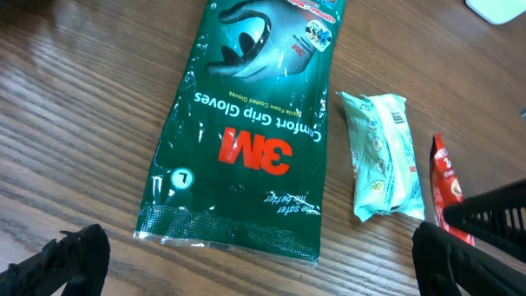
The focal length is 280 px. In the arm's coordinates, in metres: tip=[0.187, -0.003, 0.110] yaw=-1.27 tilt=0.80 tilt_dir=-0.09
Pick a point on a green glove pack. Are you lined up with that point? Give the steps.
Green glove pack: pixel (233, 196)
Spot straight below the gripper: (203, 227)
Offset right in the image ≈ 0.019 m
Offset up in the image ≈ 0.022 m
Image right, in the arm's axes = (cos(yaw), sin(yaw)) = (cos(-1.27), sin(-1.27)) = (0.296, -0.955)
Image up, in the arm's axes = (-sin(yaw), cos(yaw)) = (0.955, 0.296)
Move = offset right * image right + offset up * image up = 0.019 * (0.296, -0.955) + 0.022 * (0.955, 0.296) = (0.027, -0.012) m
Target = tip + move = (0.187, -0.003) + (0.027, -0.012) = (0.214, -0.015) m
Length of the move = sqrt(0.027^2 + (-0.012)^2) = 0.030 m
Lined up (within 0.02 m)? 0.030 >= 0.02, so no
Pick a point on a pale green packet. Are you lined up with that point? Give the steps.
Pale green packet: pixel (389, 194)
Spot straight below the gripper: (203, 227)
Offset right in the image ≈ 0.156 m
Offset up in the image ≈ 0.027 m
Image right, in the arm's axes = (cos(yaw), sin(yaw)) = (cos(-1.27), sin(-1.27)) = (0.296, -0.955)
Image up, in the arm's axes = (-sin(yaw), cos(yaw)) = (0.955, 0.296)
Move = offset right * image right + offset up * image up = 0.156 * (0.296, -0.955) + 0.027 * (0.955, 0.296) = (0.072, -0.141) m
Target = tip + move = (0.187, -0.003) + (0.072, -0.141) = (0.259, -0.144) m
Length of the move = sqrt(0.072^2 + (-0.141)^2) = 0.158 m
Lined up (within 0.02 m)? 0.158 >= 0.02, so no
